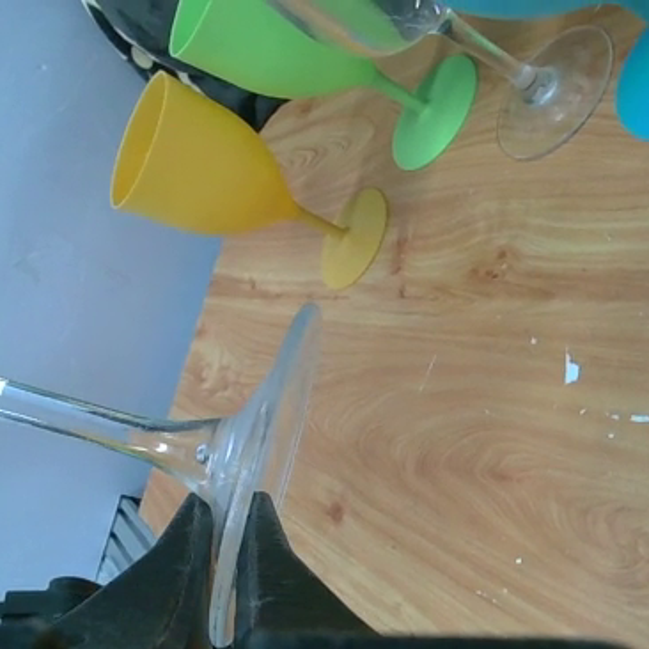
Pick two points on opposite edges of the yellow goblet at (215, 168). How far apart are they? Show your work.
Actual size ≈ 18.2 cm
Edge pixels: (124, 135), (383, 230)
Size in pixels = √((383 − 124)² + (230 − 135)²) = 276 px
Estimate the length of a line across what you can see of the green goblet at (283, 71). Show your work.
Actual size ≈ 18.0 cm
Edge pixels: (170, 40), (463, 120)
Size in pixels = √((463 − 170)² + (120 − 40)²) = 304 px
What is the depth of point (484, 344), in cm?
35.1
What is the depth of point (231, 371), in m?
0.620
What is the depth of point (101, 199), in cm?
72.1
